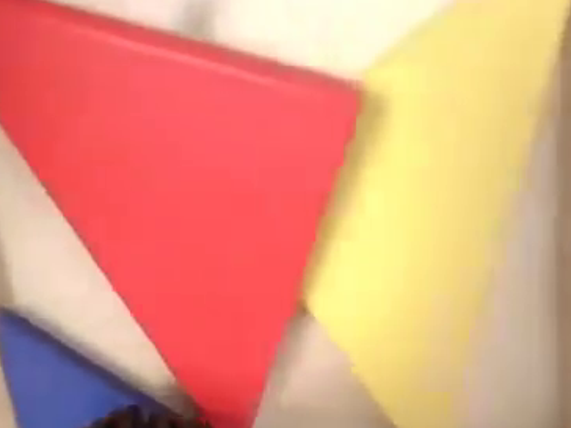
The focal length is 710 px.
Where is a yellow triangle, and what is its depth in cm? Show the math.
Position in the image: (411, 237)
Endpoints: (348, 163), (510, 206)
Span in the image = √((510 − 348)² + (206 − 163)²) = 168 px
Real span ≈ 2.9 cm
Distance = focal length × real span / span in the image = 710 × 2.9 / 168 = 12.3 cm
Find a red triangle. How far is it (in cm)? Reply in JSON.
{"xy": [189, 159], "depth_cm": 11.4}
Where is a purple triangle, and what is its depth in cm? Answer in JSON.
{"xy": [60, 391], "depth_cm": 12.4}
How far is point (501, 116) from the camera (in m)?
0.116
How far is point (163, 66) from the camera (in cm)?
10.9
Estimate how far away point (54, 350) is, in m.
0.122
